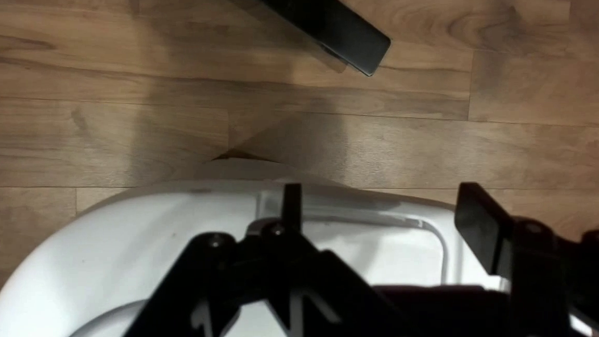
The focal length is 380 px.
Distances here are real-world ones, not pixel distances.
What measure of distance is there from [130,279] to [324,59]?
65.2 cm

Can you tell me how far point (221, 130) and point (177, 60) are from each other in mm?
145

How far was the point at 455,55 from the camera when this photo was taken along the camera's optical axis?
0.793 m

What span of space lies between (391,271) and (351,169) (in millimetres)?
608

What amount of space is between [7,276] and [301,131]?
577mm

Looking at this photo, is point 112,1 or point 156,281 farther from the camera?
point 112,1

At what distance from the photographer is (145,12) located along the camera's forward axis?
0.676 meters

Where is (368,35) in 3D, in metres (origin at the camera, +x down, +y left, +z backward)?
(-0.235, -0.123, -0.671)

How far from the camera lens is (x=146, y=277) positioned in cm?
15.7

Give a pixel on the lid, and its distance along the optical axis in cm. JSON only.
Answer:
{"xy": [108, 238], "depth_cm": 15.7}

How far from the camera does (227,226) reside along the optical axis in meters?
0.165

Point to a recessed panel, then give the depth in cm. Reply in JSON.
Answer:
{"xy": [394, 254], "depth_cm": 17.8}

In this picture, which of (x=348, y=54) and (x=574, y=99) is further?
(x=574, y=99)

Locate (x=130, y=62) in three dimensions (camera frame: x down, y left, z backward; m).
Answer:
(-0.186, 0.296, -0.681)

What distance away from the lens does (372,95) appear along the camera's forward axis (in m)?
0.770

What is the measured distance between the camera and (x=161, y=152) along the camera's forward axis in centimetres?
70.8

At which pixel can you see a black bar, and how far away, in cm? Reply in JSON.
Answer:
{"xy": [342, 30], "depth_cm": 66.2}

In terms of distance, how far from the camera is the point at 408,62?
2.545 feet

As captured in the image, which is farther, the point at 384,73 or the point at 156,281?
the point at 384,73

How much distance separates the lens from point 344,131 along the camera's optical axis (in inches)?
30.26
